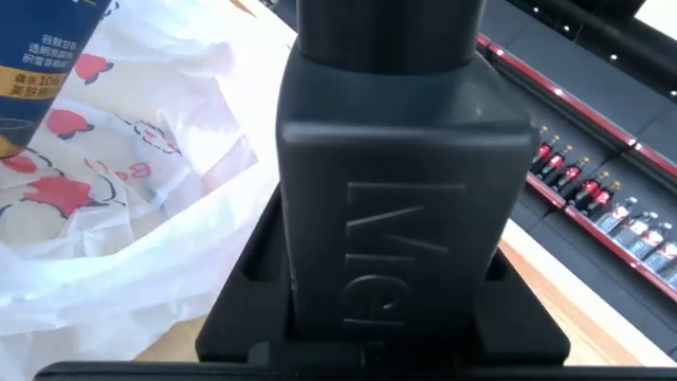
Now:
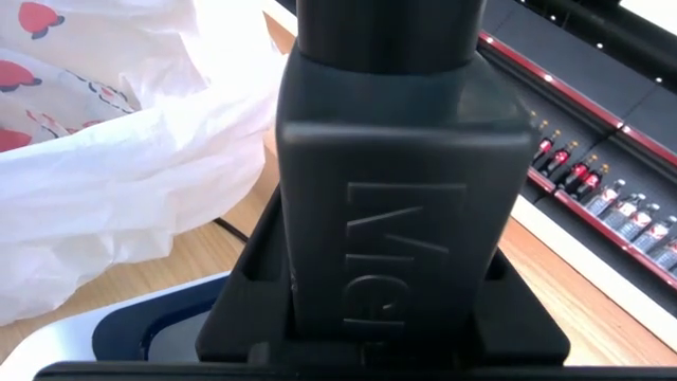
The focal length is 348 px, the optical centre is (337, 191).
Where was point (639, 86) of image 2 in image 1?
[653, 102]
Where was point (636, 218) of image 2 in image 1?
[647, 236]
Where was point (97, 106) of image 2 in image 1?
[141, 147]
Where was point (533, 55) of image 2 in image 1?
[546, 70]
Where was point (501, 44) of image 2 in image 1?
[512, 57]
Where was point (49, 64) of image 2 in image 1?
[98, 107]
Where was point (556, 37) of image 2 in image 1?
[569, 52]
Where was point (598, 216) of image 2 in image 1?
[608, 233]
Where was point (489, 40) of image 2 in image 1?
[499, 52]
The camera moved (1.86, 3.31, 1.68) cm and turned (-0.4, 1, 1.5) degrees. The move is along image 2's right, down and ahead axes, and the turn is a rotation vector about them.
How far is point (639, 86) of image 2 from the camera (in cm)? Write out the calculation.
Match in image 1: (653, 102)
Lens distortion: small
Corrected for the turn = (653, 102) rotated by (0.4, -1, -1.5) degrees = (640, 93)
Disparity in y = 93 − 86 = 7 px, too small to triangulate
Depth ≈ 161.7 cm
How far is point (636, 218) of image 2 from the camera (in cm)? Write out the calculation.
Match in image 1: (647, 236)
Lens distortion: small
Corrected for the turn = (647, 236) rotated by (0.4, -1, -1.5) degrees = (637, 225)
Disparity in y = 225 − 218 = 7 px, too small to triangulate
Depth ≈ 143.7 cm
